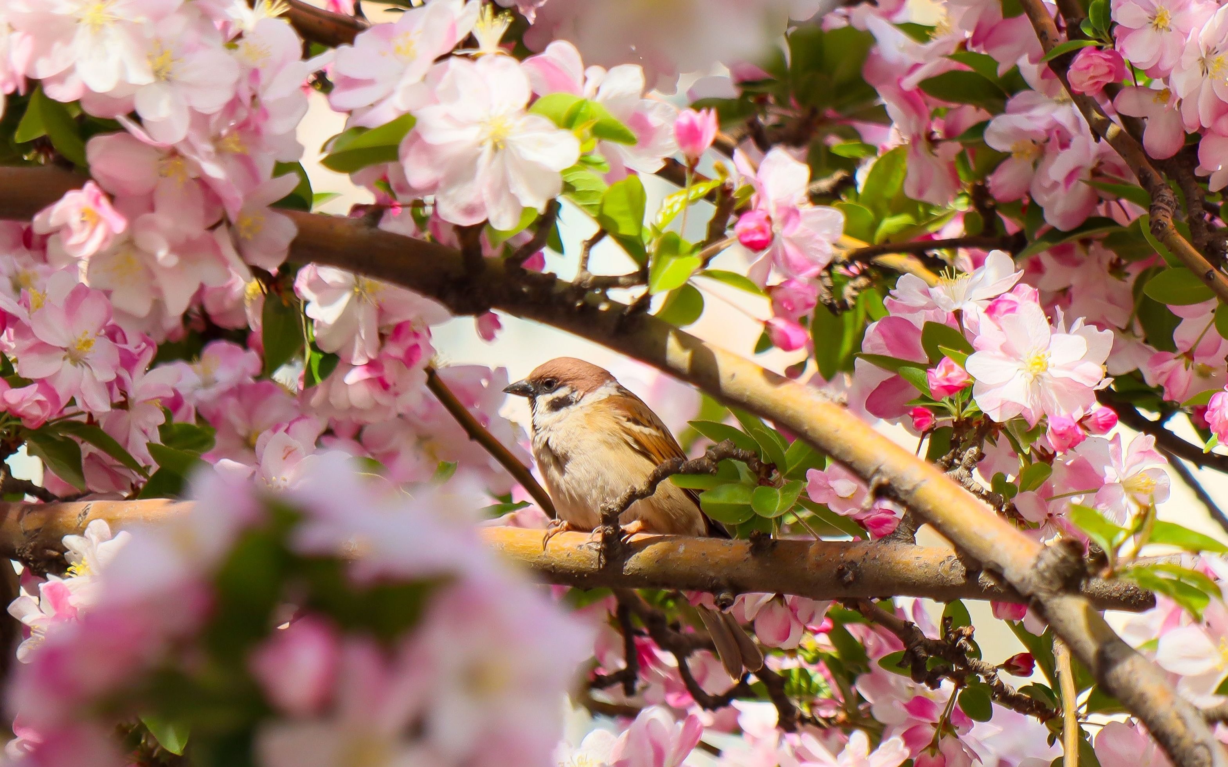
Input: How far apart are the tree branch at pixel column 488, row 440 and the spot at column 1058, row 385 in real space, point to point? Roughly is fine. Spell it out.
Output: nineteen centimetres
Input: Now determine: the spot at column 87, row 381 or the tree branch at pixel column 488, row 440, which is farther from the camera?
Output: the tree branch at pixel column 488, row 440
Input: Can you tell if the spot at column 1058, row 385 is more than 80 centimetres away from the camera? (yes/no)
Output: no
Input: Using depth, how far is the spot at column 1060, row 204 from the spot at column 87, row 381? Roughly is fine. Spell it out.
Output: thirty centimetres
Input: How far into the scene is the spot at column 1060, row 204, counting from the camera? Roughly is fine. Spell it out.
Output: forty-four centimetres
Input: What distance is the spot at column 331, row 613 from the camera at? Roughly is fine. Spell it out.
Output: twenty-two centimetres
